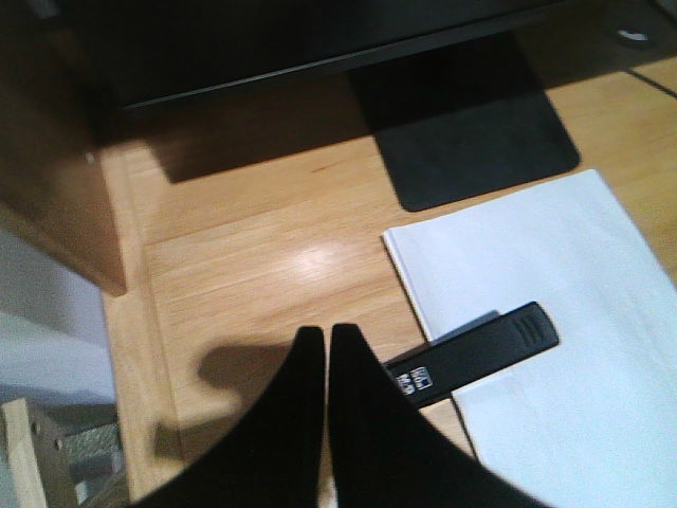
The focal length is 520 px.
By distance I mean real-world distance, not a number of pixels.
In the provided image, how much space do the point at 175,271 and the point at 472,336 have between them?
24.8 cm

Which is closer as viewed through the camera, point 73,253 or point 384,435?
point 384,435

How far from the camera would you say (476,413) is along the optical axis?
1.287 feet

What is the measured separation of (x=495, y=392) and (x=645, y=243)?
18.9 centimetres

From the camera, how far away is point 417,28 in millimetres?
335

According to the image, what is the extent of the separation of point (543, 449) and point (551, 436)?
11mm

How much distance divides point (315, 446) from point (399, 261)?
36.3 centimetres

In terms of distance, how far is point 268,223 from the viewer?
0.46 meters

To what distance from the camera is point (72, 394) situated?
0.64 meters

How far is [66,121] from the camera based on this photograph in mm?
430

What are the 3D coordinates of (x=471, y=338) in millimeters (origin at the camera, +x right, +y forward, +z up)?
(102, 354, -69)

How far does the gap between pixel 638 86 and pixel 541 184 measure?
15.7 cm

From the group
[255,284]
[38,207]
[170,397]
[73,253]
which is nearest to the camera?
[38,207]

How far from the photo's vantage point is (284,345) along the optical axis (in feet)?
1.38

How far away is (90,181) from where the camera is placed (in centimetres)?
44.0

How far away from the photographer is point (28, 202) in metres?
0.31

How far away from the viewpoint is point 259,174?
0.48m

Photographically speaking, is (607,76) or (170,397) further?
(607,76)

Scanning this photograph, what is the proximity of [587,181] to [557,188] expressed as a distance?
2.9cm

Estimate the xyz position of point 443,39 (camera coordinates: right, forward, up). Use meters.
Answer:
(0.081, 0.345, 0.129)

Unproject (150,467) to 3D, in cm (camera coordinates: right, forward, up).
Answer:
(-12.5, 39.4, -17.2)

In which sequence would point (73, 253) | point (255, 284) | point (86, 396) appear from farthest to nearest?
point (86, 396)
point (255, 284)
point (73, 253)

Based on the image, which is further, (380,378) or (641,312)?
(641,312)
